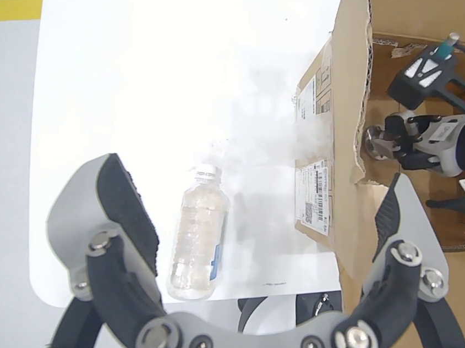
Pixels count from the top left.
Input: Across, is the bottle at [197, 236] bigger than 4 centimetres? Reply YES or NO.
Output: YES
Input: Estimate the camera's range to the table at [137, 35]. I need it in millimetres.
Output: 412 millimetres
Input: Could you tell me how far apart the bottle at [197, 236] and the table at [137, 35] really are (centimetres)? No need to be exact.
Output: 33 centimetres
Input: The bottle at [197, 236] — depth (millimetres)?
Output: 353 millimetres
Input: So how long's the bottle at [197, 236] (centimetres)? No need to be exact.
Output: 19 centimetres
